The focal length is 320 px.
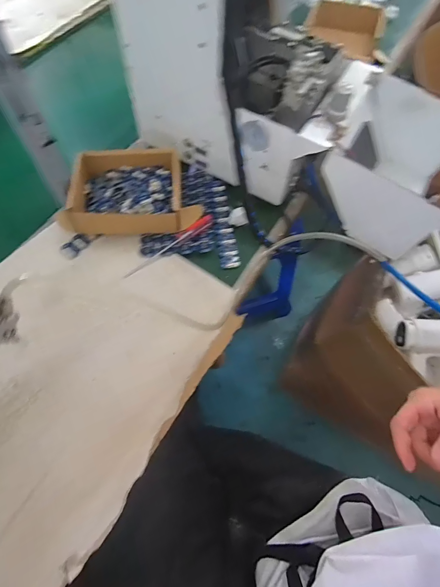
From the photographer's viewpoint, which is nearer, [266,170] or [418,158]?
[266,170]

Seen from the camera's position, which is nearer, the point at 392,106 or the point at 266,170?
the point at 266,170

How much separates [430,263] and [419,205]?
40.6 cm

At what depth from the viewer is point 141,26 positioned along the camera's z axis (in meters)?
0.43

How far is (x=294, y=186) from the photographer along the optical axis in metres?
0.54

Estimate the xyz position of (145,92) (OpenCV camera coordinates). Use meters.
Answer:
(-0.121, -0.324, 0.519)

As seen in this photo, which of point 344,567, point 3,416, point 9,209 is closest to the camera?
point 344,567

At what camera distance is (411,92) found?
525mm

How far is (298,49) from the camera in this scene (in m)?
0.44

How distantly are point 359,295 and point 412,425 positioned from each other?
387 millimetres

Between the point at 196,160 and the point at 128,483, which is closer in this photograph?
the point at 128,483

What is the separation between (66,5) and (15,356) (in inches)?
36.93

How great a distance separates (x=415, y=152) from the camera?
1.946 ft

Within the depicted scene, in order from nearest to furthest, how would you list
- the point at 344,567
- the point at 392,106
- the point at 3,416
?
the point at 344,567
the point at 3,416
the point at 392,106

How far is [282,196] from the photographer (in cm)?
53.8

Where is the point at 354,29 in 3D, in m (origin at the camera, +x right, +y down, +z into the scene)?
(0.294, -0.576, 0.700)

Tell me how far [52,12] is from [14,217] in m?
0.54

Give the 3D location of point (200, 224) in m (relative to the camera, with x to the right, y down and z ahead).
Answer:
(-0.031, -0.113, 0.525)

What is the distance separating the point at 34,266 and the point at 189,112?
0.34 meters

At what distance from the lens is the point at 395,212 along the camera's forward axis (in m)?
0.45

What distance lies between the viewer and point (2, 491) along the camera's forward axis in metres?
0.38

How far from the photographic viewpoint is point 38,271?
1.551 feet

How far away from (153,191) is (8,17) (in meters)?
0.73
